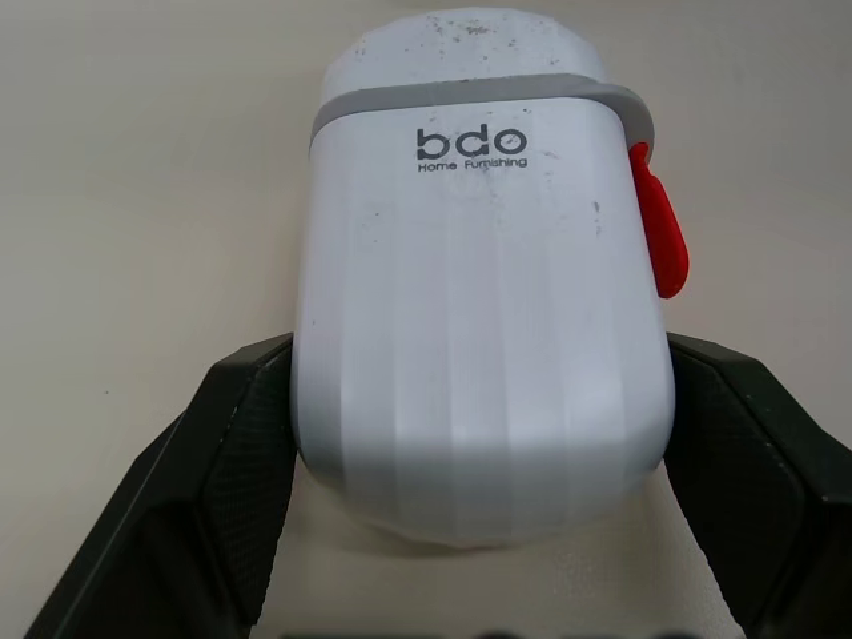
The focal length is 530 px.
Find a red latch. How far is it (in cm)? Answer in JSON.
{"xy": [667, 246], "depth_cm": 10.0}
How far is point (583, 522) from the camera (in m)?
0.07
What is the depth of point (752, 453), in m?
0.06
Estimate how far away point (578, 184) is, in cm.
8.3
